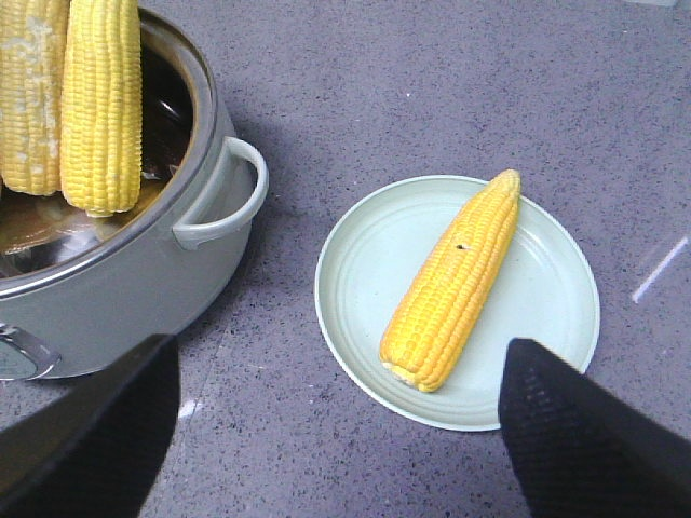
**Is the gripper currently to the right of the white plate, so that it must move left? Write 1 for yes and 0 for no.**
0

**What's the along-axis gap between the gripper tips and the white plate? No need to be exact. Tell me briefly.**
Looks like 25 centimetres.

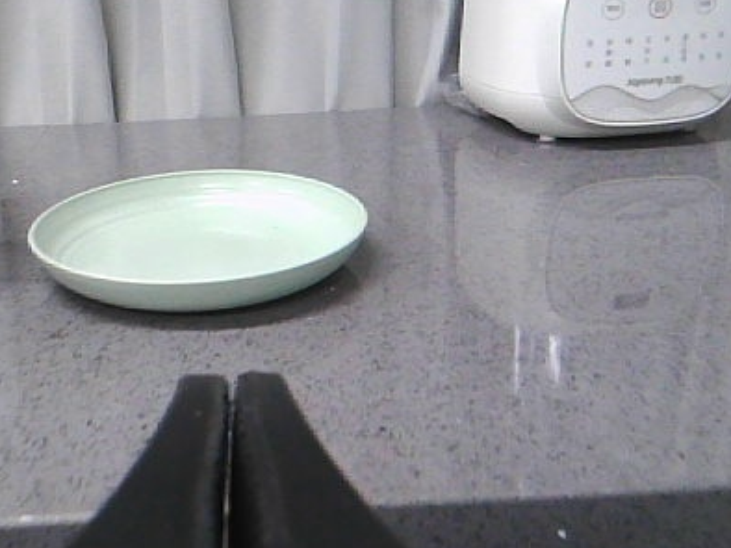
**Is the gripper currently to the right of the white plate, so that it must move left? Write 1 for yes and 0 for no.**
1

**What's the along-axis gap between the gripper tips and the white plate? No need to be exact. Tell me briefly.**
Looks like 42 centimetres.

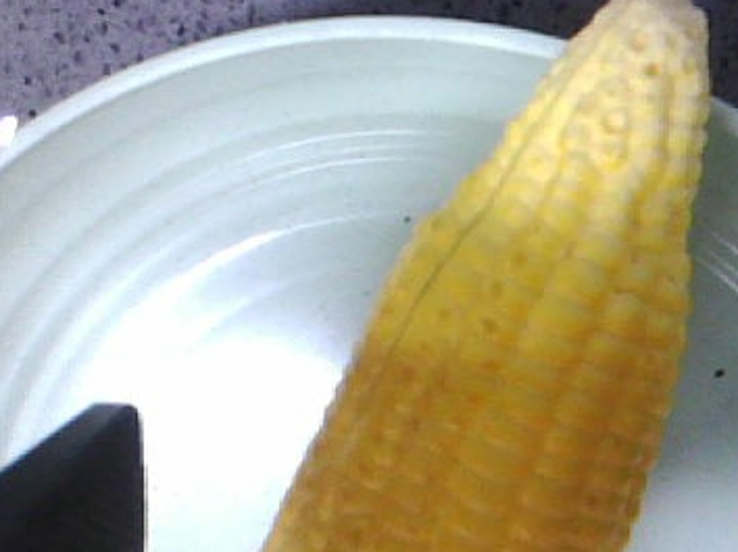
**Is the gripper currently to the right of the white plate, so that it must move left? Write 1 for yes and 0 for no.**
1

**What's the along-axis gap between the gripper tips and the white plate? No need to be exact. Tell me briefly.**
Looks like 6 centimetres.

